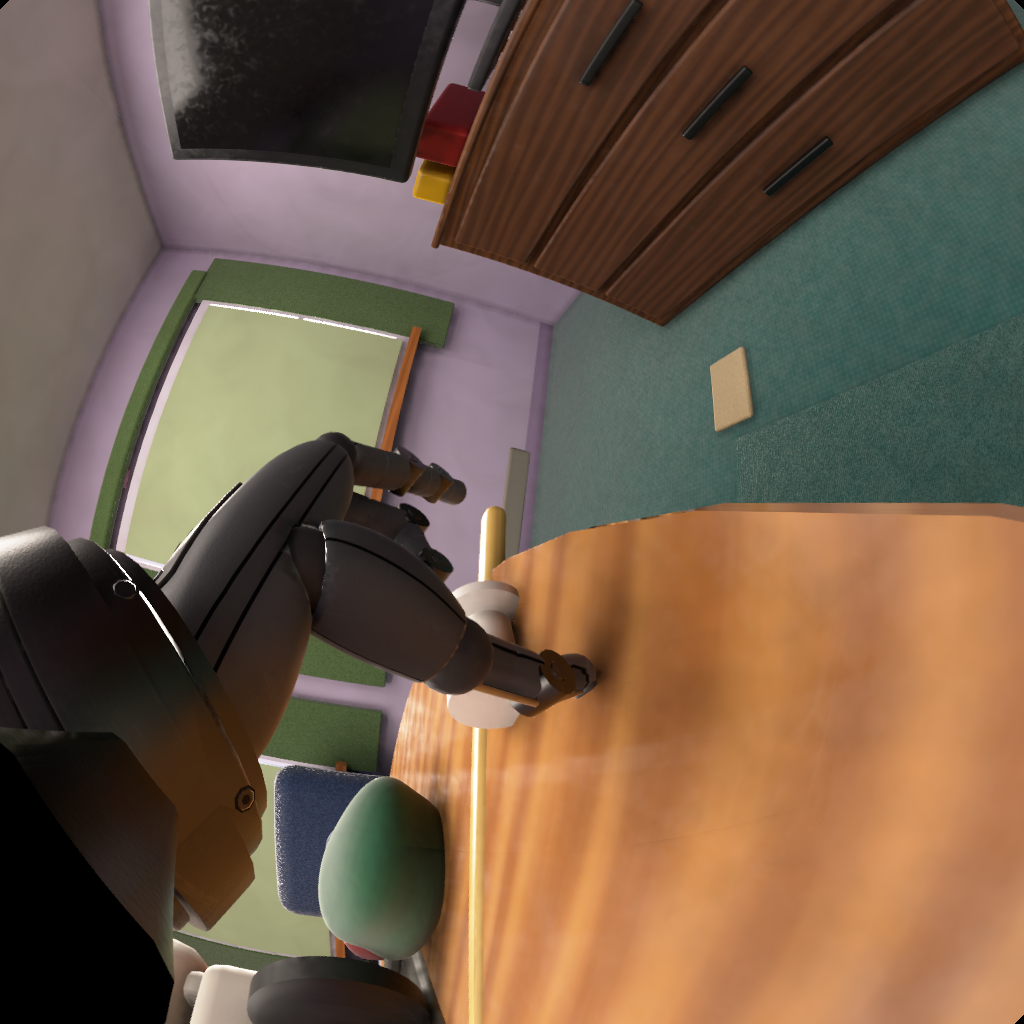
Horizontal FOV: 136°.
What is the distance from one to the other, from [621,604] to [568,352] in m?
2.344

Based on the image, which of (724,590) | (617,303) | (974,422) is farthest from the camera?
(617,303)

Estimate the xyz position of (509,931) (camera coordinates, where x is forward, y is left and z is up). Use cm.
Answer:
(12.9, 0.1, -18.9)

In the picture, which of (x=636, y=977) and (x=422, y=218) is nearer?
(x=636, y=977)

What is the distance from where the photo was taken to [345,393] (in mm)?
1995

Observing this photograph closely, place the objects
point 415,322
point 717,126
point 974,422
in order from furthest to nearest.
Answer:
1. point 415,322
2. point 717,126
3. point 974,422

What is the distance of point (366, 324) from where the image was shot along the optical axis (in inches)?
82.84

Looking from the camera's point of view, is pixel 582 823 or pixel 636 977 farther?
pixel 582 823

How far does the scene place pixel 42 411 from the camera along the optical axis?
1.169 metres

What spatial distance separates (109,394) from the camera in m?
1.580

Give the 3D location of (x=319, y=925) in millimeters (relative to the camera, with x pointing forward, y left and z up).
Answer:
(1381, 1026, -2204)

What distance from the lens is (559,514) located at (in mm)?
1995

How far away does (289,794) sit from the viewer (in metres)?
1.255

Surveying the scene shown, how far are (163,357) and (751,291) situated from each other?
8.599 feet

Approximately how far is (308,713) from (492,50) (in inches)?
93.38

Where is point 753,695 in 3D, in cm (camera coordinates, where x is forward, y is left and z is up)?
(7.3, -4.9, -3.7)

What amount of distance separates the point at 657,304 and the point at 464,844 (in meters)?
1.480

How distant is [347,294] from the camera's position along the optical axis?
209.4cm

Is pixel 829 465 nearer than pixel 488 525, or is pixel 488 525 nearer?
pixel 488 525

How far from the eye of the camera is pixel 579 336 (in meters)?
2.158

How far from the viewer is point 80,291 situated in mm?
1184

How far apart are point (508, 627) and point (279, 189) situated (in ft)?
8.040

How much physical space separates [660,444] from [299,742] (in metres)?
1.966
